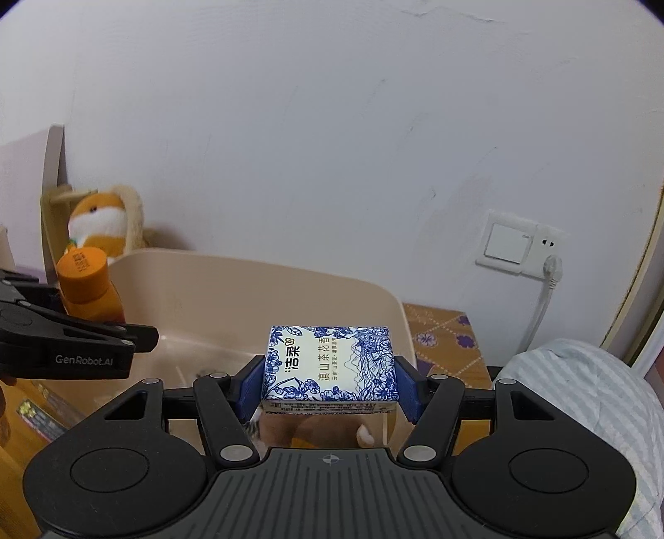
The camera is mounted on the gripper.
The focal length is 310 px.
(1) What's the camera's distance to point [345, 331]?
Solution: 143 millimetres
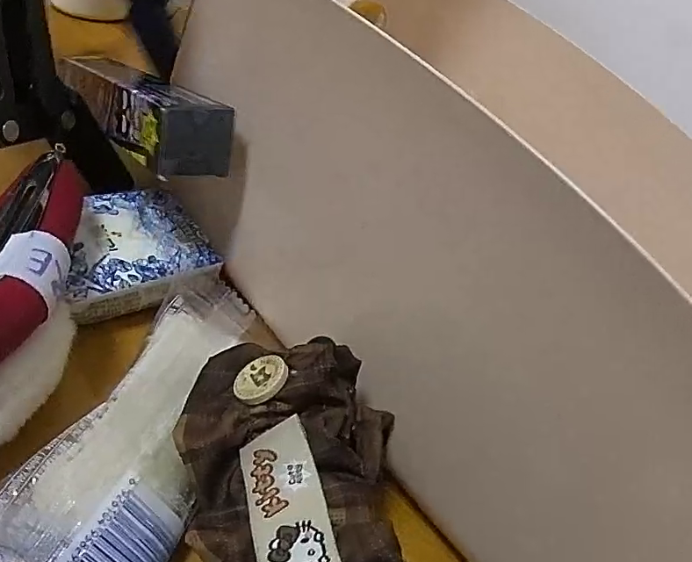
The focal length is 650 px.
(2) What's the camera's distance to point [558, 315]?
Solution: 145 millimetres
